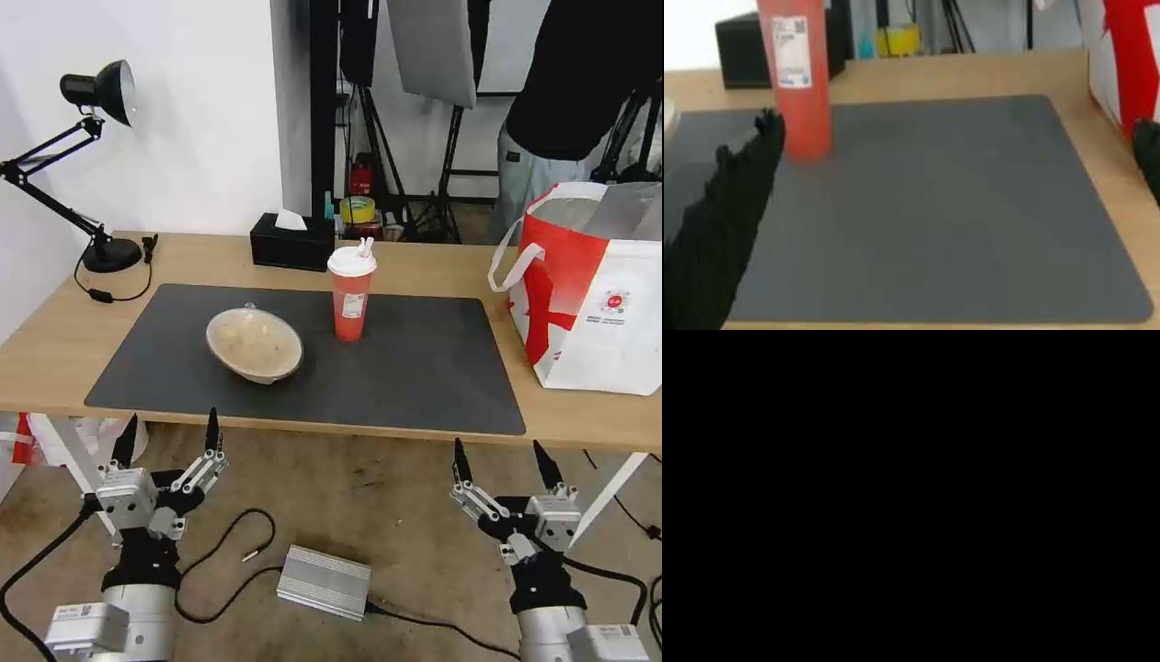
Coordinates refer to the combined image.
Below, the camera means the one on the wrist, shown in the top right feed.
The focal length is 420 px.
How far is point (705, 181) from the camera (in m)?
0.084
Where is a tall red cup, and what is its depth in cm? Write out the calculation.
Pixel: (792, 48)
Edge pixels: (762, 28), (824, 25)
Span in pixels = √((824 − 762)² + (28 − 25)²) = 62 px
Real span ≈ 6.7 cm
Distance from the camera = focal length × real span / span in pixels = 420 × 6.7 / 62 = 45.4 cm
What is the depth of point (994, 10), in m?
3.183
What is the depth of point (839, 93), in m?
0.730
